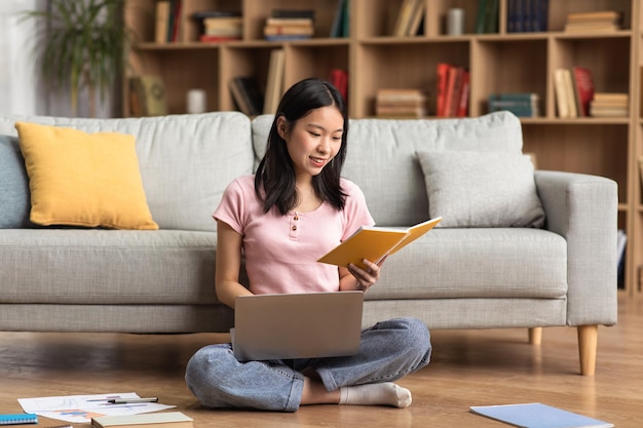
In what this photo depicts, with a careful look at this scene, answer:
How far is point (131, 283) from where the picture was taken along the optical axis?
2.78 metres

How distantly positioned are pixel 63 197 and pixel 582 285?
5.14 feet

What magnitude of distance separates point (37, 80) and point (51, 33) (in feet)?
0.96

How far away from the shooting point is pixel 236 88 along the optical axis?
17.4 feet

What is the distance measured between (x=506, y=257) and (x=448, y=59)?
2504mm

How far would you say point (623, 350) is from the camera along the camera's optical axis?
3316 mm

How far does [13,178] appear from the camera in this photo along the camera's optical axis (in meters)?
3.14

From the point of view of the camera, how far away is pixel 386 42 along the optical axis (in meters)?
4.99

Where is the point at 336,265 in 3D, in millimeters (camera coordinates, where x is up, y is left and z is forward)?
(-125, -36, 2461)

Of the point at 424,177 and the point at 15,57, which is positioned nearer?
the point at 424,177

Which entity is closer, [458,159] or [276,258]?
[276,258]

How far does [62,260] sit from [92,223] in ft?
1.09

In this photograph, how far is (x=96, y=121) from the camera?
345 centimetres

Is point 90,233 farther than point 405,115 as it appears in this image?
No

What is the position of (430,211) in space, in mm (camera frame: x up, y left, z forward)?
(7, -347, 3207)

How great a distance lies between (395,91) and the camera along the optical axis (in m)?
5.00

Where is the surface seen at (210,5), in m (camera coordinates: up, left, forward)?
(1.13, 0.61, 5.49)

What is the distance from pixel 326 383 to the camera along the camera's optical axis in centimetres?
250

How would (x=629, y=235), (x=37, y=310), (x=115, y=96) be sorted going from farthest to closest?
(x=115, y=96), (x=629, y=235), (x=37, y=310)

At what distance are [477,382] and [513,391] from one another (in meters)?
0.14

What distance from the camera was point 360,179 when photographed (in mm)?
3363

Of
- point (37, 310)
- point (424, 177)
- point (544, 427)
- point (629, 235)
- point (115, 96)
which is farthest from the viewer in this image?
point (115, 96)

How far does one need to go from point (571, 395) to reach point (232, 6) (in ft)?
11.5
